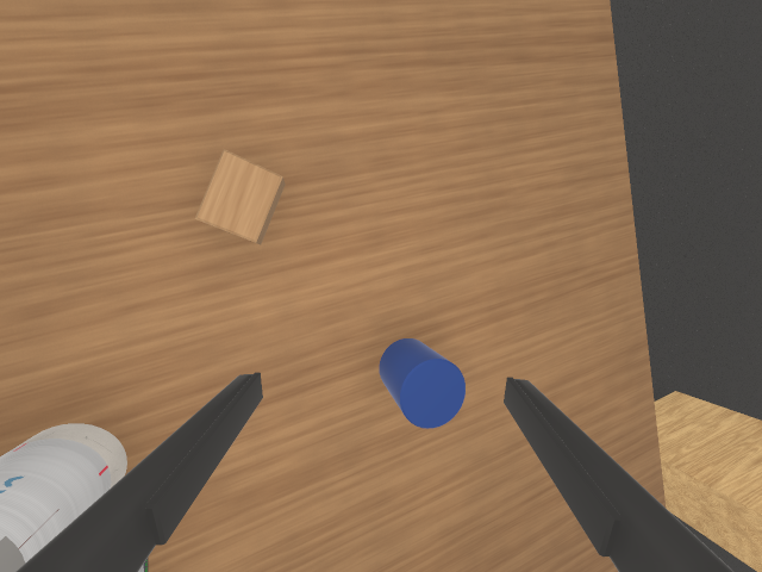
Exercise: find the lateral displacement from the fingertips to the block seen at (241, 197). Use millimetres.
Maybe 81 mm left.
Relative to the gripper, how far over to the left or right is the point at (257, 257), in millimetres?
Maybe 83 mm left.
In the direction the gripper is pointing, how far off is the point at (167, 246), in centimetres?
I'd say 9.2 cm.
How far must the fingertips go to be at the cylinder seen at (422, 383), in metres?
The cylinder seen at (422, 383) is 0.085 m away.
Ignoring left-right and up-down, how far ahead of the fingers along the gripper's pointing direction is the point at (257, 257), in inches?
About 4.1 in.
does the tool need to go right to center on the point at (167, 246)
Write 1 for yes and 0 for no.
0
